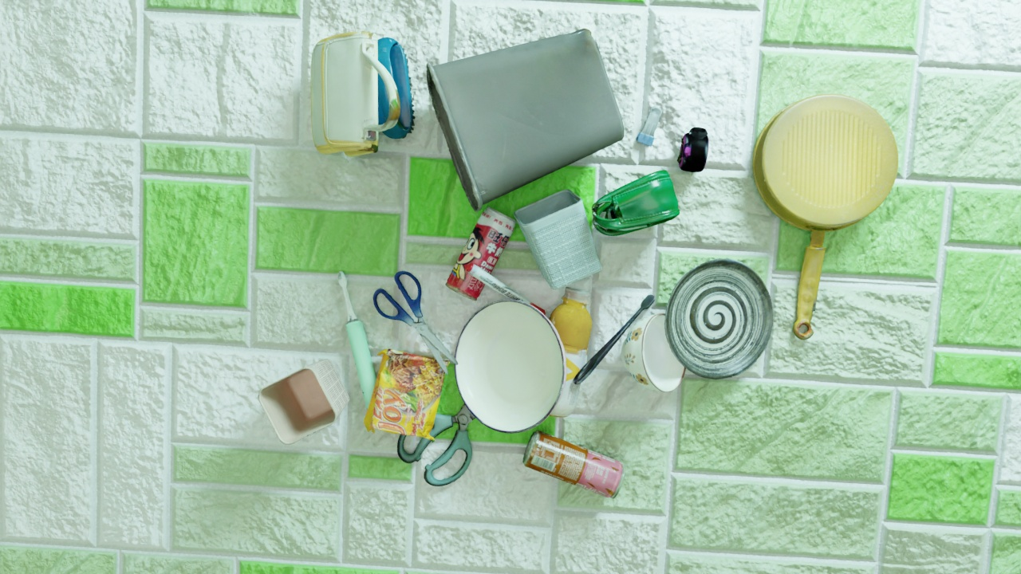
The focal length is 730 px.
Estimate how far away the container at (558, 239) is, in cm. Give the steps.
Opposite edges: (543, 198), (578, 281)
Real size ≈ 13.0 cm
Size in the image = √((578 - 543)² + (281 - 198)²) = 90 px
Depth = focal length · real size / size in the image = 730 · 13.0 / 90 = 105.4 cm
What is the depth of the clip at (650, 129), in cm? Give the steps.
Opposite edges: (657, 107), (642, 144)
Real size ≈ 5.9 cm
Size in the image = √((657 - 642)² + (144 - 107)²) = 40 px
Depth = focal length · real size / size in the image = 730 · 5.9 / 40 = 107.7 cm
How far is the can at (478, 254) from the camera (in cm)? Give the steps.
Opposite edges: (501, 212), (460, 293)
Real size ≈ 13.4 cm
Size in the image = √((501 - 460)² + (293 - 212)²) = 91 px
Depth = focal length · real size / size in the image = 730 · 13.4 / 91 = 107.5 cm
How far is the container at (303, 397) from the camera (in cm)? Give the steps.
Opposite edges: (269, 420), (342, 383)
Real size ≈ 12.1 cm
Size in the image = √((342 - 269)² + (420 - 383)²) = 82 px
Depth = focal length · real size / size in the image = 730 · 12.1 / 82 = 107.7 cm
